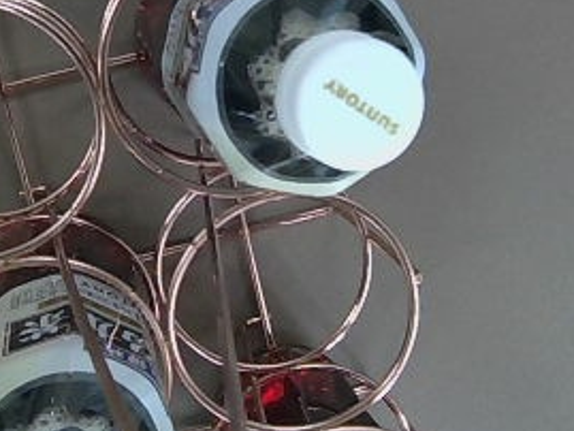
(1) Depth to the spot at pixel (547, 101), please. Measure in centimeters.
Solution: 45.6
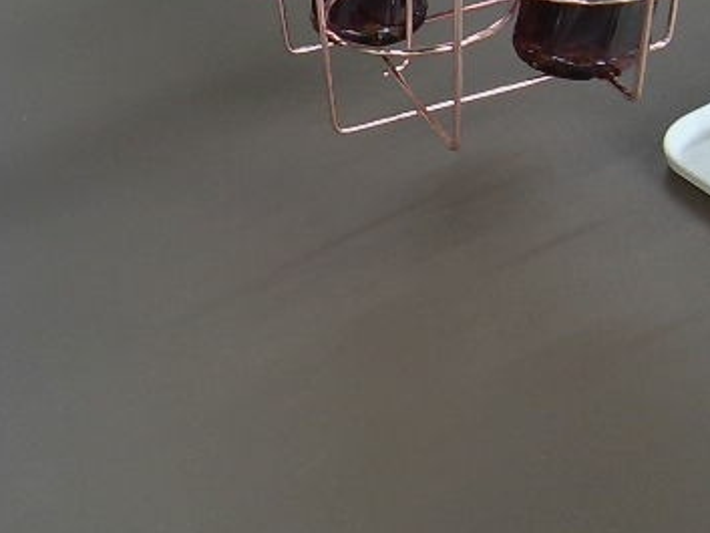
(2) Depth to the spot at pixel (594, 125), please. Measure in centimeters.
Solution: 59.2
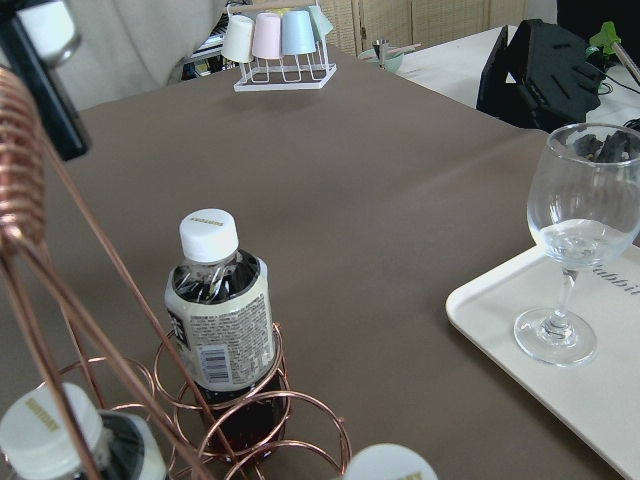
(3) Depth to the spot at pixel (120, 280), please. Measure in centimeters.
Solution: 59.3
